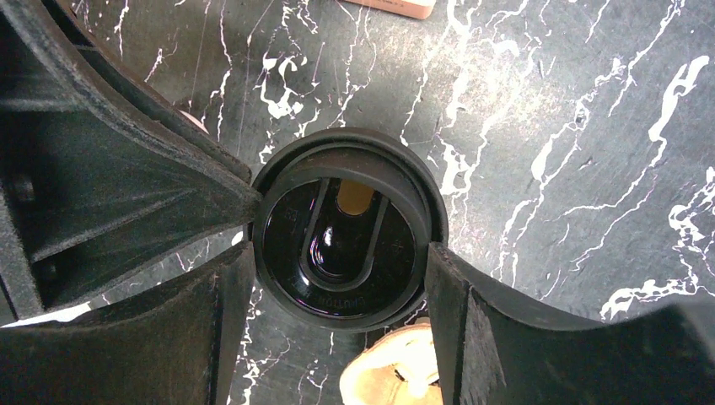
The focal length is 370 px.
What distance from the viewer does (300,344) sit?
12.47 inches

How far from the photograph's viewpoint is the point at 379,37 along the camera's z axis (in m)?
0.233

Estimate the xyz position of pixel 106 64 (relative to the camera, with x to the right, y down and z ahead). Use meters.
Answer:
(-0.073, -0.041, 0.106)

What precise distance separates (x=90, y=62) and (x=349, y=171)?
0.083m

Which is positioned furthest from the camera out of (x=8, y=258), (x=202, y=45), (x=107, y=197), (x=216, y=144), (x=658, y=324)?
(x=202, y=45)

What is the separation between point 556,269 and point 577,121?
0.107 metres

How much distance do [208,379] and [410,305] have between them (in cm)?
8.0

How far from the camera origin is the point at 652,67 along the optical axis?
22.0 cm

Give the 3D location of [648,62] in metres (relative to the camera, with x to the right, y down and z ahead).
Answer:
(0.176, -0.087, 0.219)

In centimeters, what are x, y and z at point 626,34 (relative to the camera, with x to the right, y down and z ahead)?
(16.1, -10.3, 21.6)

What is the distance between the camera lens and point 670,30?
0.213 meters

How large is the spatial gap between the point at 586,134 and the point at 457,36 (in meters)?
0.105

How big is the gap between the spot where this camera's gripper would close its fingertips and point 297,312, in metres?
0.031

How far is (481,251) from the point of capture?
0.270m

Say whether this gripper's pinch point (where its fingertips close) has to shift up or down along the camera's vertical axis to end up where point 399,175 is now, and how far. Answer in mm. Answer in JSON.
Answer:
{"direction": "up", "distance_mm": 30}

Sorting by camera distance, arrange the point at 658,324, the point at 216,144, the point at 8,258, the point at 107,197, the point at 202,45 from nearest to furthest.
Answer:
the point at 658,324
the point at 8,258
the point at 107,197
the point at 216,144
the point at 202,45

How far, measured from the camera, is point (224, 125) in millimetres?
264

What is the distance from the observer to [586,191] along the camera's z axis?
0.812 feet

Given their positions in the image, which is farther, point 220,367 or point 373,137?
point 373,137

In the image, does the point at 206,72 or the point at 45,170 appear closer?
the point at 45,170

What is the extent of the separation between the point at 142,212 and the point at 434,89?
0.622ft

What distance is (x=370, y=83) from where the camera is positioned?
0.797ft

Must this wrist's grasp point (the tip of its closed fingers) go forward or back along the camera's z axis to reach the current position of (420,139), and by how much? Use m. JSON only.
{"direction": "forward", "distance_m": 0.101}

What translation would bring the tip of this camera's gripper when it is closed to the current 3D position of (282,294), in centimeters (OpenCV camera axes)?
(-2.3, 1.8, 0.0)

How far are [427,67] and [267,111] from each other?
0.371 ft

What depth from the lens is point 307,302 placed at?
0.151 m
